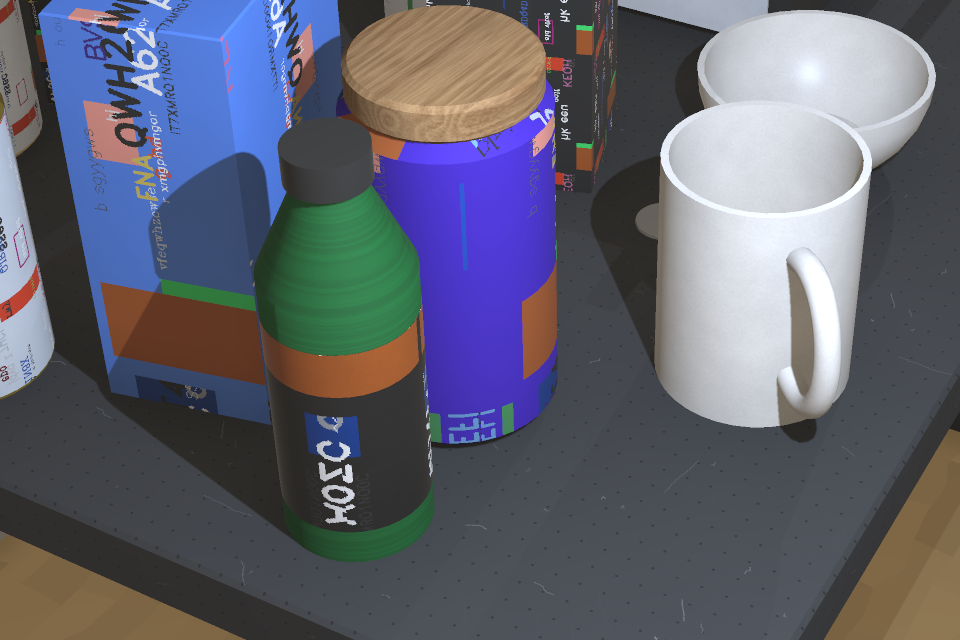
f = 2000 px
> Could you check if the bottle at [344, 352] is closer to the camera than 80 centimetres? (yes/no)
yes
> From the camera, how far is the bowl at [824, 72]?
92.6 centimetres
> what depth is pixel [295, 103] at
73.7 centimetres
> From the camera, how far is the jar at [468, 202]?
68.3 centimetres
> Need to know if pixel [583, 181] is further from the camera than the mug at [759, 262]. (yes/no)
yes
> How far into the scene is pixel [176, 398], counting from the camera?
77.9 centimetres
